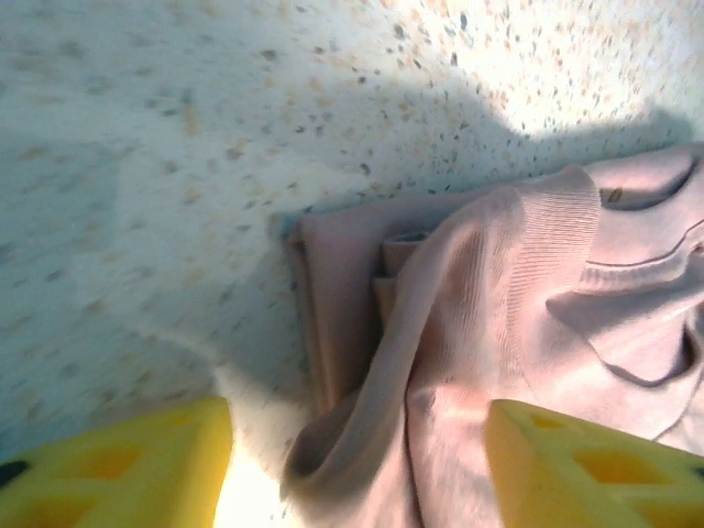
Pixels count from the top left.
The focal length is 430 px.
Need the farther of point column 32, row 251 and point column 295, row 164 from the camera.
1. point column 32, row 251
2. point column 295, row 164
2
depth of point column 139, row 249
1. 2.1 inches
2. 3.3 inches
2
How far back from the lens is point column 164, row 86?
1. 3.2 inches
2. 0.7 inches
3. 1.5 inches
4. 0.3 inches
1
Quick one: how much further out is point column 702, row 121 than point column 514, row 415?
1. 31.1 inches
2. 11.3 inches
3. 6.8 inches
4. 18.7 inches
3
